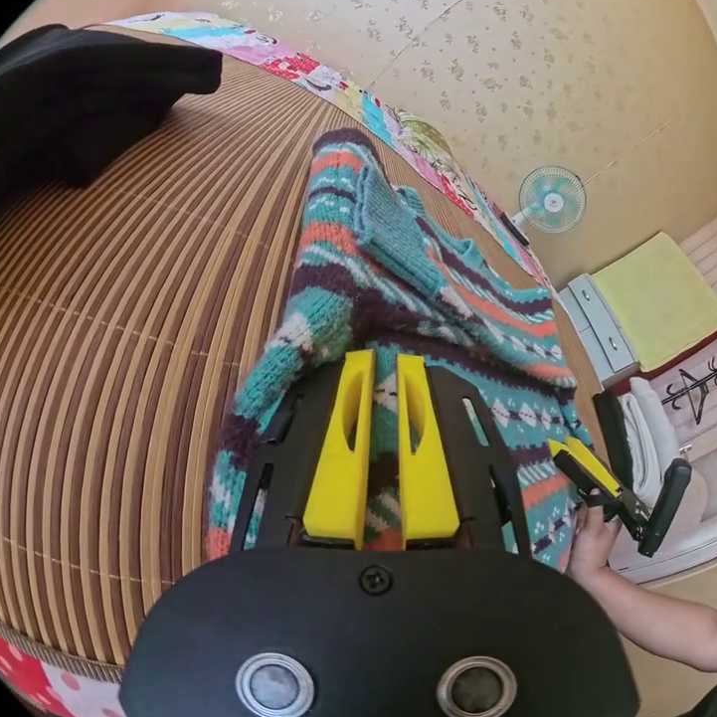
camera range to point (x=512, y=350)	364 mm
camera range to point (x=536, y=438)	376 mm
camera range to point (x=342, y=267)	218 mm
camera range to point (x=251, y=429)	144 mm
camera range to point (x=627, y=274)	1893 mm
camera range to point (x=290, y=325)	178 mm
